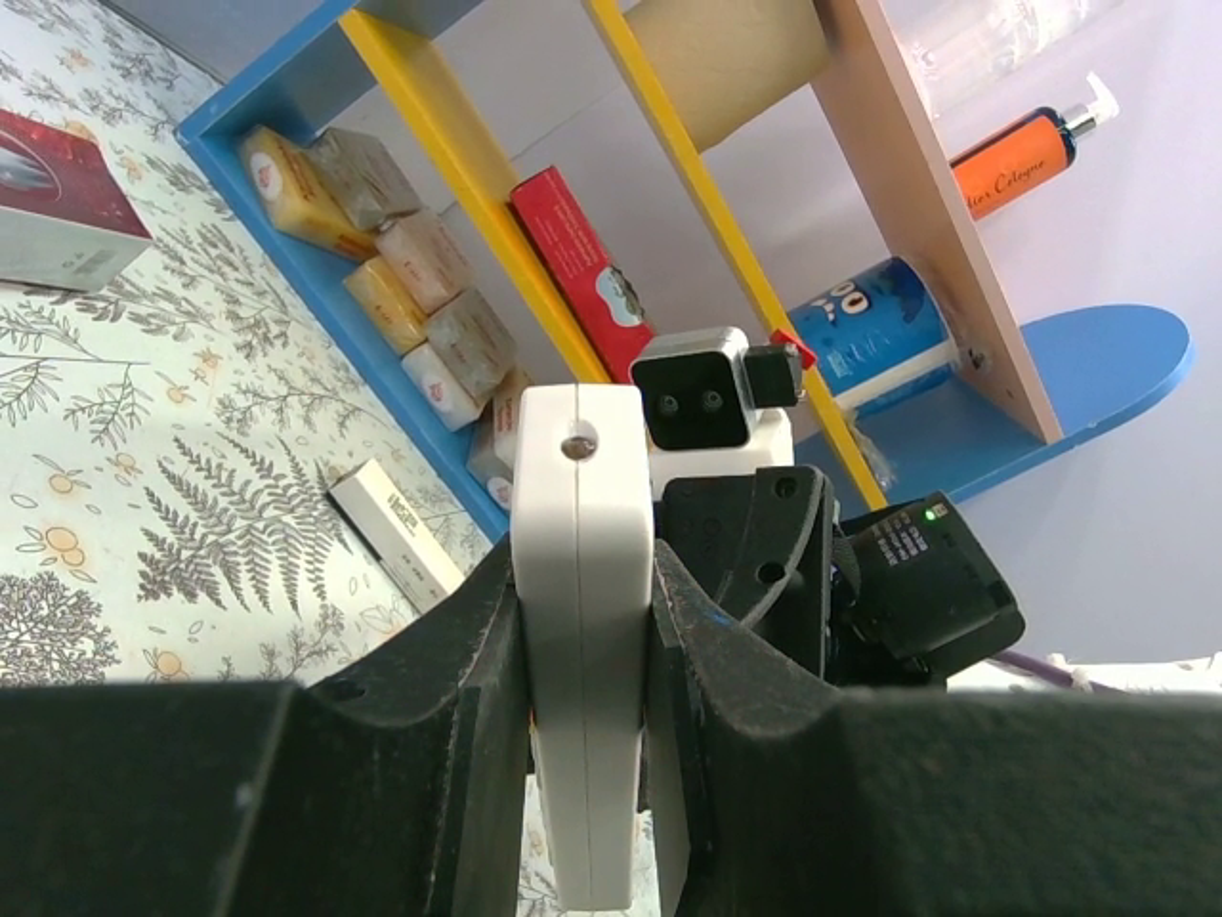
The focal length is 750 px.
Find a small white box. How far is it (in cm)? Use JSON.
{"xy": [367, 495], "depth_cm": 42.5}
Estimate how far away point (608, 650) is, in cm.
11.2
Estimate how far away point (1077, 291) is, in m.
0.687
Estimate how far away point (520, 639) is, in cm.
10.9
